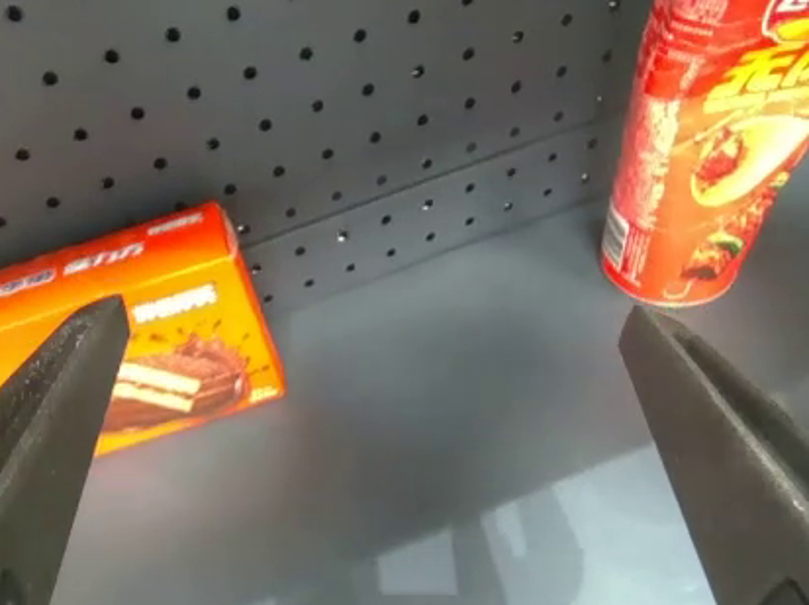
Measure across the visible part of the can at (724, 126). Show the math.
Physical span ≈ 8.0 cm
Endpoints: (637, 76), (793, 167)
Span in the image = √((793 − 637)² + (167 − 76)²) = 181 px
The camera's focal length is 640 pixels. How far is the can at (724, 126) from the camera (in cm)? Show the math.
Distance = focal length × physical span / span in the image = 640 × 8.0 / 181 = 28.3 cm
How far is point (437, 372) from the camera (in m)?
0.351
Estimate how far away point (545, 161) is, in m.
0.355
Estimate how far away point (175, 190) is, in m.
0.297
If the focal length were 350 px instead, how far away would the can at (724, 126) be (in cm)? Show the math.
Distance = focal length × physical span / span in the image = 350 × 8.0 / 181 = 15.5 cm
